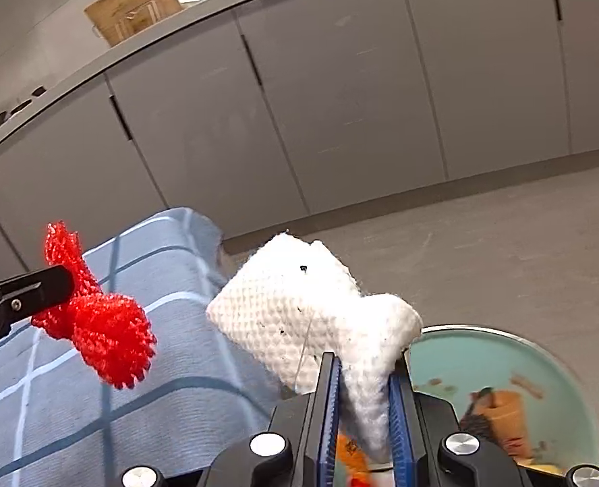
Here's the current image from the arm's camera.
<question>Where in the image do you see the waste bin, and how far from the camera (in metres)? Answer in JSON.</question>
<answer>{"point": [571, 392], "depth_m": 0.245}</answer>
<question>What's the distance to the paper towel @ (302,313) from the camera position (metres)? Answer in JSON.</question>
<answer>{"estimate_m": 0.136}</answer>
